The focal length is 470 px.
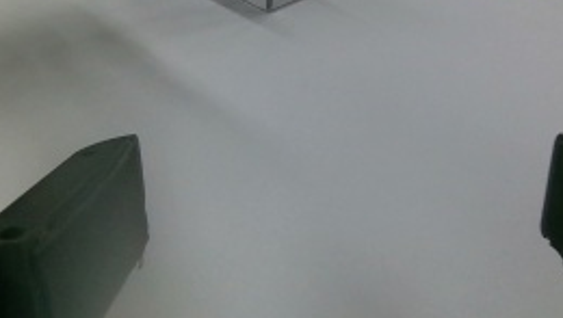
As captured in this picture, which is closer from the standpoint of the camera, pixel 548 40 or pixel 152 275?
pixel 152 275

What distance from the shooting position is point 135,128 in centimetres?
29.9

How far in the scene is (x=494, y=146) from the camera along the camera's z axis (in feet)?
0.81

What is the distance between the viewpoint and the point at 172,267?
0.22 metres

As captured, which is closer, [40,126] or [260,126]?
[260,126]

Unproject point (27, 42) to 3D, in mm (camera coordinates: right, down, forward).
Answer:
(-222, -103, 414)

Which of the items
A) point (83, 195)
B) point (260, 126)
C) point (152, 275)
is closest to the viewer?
point (83, 195)

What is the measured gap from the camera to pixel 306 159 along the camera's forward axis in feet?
0.85

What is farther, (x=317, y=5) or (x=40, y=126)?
(x=317, y=5)

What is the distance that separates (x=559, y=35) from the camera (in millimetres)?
321

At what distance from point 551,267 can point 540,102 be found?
118mm

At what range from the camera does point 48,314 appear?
0.06m

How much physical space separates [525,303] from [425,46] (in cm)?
20.3

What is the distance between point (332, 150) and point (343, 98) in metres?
0.05

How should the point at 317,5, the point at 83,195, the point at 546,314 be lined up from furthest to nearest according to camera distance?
the point at 317,5 > the point at 546,314 > the point at 83,195

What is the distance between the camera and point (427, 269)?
199 millimetres

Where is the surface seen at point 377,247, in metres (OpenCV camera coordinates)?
(0.043, 0.039, 0.211)

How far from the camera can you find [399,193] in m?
0.23

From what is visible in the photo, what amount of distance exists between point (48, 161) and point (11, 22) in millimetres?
242

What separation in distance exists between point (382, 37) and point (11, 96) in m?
0.28

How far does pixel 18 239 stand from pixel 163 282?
0.17m

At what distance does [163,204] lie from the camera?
248 millimetres

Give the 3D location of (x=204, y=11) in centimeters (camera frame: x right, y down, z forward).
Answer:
(-6.9, -13.2, 41.7)
